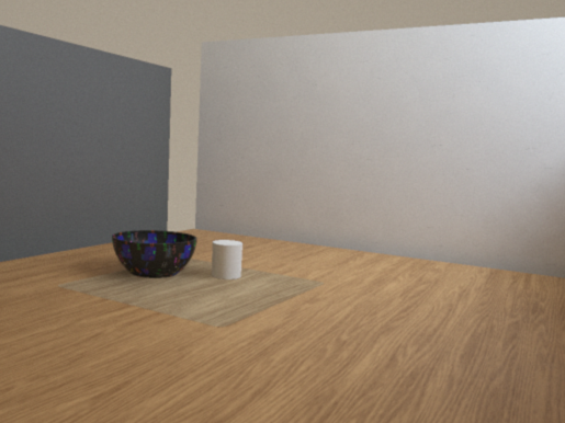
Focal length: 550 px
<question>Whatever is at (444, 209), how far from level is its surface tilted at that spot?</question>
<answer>approximately 90 deg</answer>
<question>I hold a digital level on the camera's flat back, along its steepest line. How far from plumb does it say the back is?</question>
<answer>approximately 6 deg</answer>
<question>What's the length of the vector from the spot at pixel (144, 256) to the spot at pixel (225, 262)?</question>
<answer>approximately 152 millimeters</answer>
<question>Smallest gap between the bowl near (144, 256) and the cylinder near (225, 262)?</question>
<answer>approximately 30 millimeters</answer>
